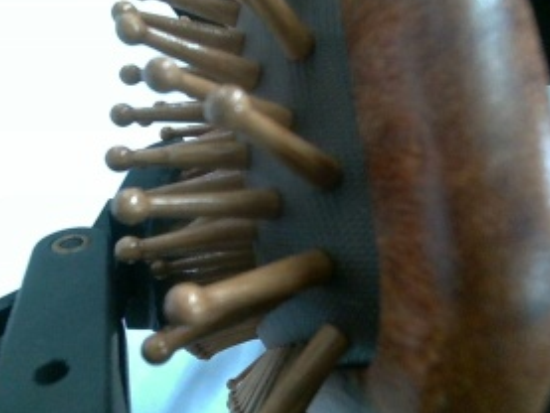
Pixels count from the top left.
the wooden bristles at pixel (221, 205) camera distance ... 7.9 centimetres.
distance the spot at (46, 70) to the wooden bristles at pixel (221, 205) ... 25.9 centimetres.
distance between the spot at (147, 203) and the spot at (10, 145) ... 19.3 centimetres.
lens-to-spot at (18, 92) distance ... 24.7 centimetres.
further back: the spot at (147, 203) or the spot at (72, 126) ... The spot at (72, 126).
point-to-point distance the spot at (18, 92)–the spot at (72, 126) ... 3.5 centimetres.
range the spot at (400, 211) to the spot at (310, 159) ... 1.9 centimetres.
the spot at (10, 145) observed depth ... 22.3 centimetres.
